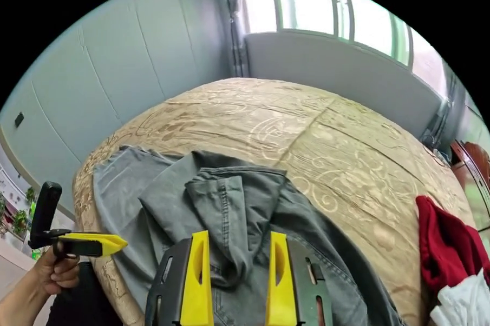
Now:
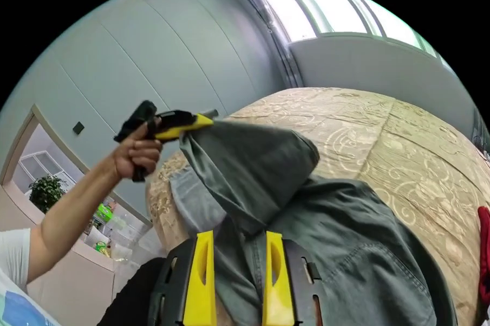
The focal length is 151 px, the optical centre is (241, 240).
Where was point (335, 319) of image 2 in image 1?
[246, 311]
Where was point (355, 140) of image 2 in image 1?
[282, 130]
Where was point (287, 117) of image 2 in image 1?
[220, 105]
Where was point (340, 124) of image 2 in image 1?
[271, 114]
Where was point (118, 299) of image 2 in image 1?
[52, 310]
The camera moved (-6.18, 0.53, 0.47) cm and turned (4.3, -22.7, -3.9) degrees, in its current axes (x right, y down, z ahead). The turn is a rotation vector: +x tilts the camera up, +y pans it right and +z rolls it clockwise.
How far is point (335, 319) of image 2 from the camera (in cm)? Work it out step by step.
Match in image 1: (246, 311)
Lens distortion: too large to triangulate
Depth ≈ 18.1 cm
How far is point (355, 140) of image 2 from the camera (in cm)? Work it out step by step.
Match in image 1: (282, 130)
Lens distortion: too large to triangulate
Depth ≈ 35.5 cm
